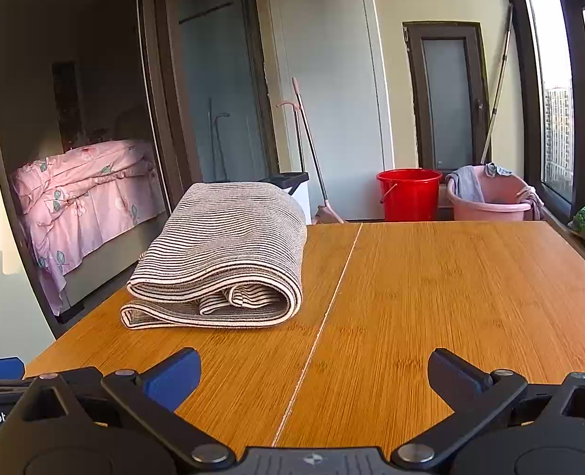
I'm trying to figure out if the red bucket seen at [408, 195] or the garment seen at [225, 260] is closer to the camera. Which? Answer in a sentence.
The garment is the nearer one.

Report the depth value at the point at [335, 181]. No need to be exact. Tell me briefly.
Depth: 2.1 m.

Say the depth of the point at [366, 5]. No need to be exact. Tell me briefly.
1.6 m from the camera.

